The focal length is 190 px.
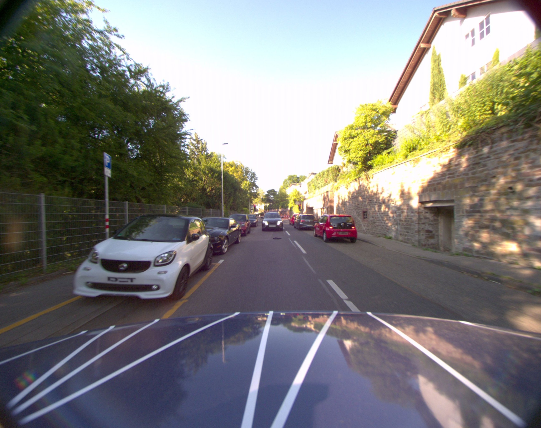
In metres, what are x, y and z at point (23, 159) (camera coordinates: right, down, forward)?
(-5.56, -1.26, 4.25)

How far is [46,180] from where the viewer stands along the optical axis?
4666 mm

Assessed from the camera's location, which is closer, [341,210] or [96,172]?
[96,172]

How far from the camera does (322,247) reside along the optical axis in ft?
29.8

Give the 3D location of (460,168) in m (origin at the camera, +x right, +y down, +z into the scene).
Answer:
(6.28, -1.59, 6.33)

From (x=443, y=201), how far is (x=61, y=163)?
11.7m

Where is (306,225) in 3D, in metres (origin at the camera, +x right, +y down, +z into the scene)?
(2.97, 0.79, 16.31)

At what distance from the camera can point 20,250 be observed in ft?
13.8

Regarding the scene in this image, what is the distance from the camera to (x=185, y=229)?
13.8 ft

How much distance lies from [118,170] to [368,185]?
42.5 ft

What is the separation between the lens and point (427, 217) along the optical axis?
26.8 feet

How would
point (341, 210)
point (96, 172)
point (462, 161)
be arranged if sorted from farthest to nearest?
point (341, 210), point (96, 172), point (462, 161)

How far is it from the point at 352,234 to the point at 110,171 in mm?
10791

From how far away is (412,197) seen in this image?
27.8 ft

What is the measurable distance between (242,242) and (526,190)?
35.0 feet

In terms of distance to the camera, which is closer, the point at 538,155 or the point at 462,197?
the point at 538,155

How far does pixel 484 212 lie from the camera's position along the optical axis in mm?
5676

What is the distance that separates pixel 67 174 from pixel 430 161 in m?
12.0

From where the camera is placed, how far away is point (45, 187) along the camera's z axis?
4.68 metres

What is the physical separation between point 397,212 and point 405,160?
2618mm

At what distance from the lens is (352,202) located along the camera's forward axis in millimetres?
14498

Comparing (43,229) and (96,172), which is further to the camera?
(96,172)

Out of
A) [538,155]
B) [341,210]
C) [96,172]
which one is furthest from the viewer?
[341,210]
